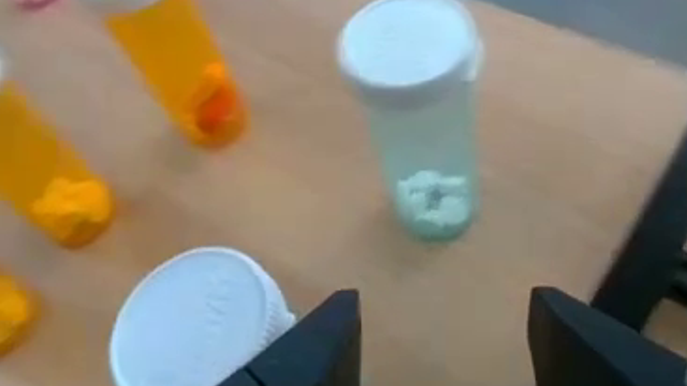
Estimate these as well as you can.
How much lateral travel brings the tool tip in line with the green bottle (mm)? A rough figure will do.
Should be 39 millimeters left.
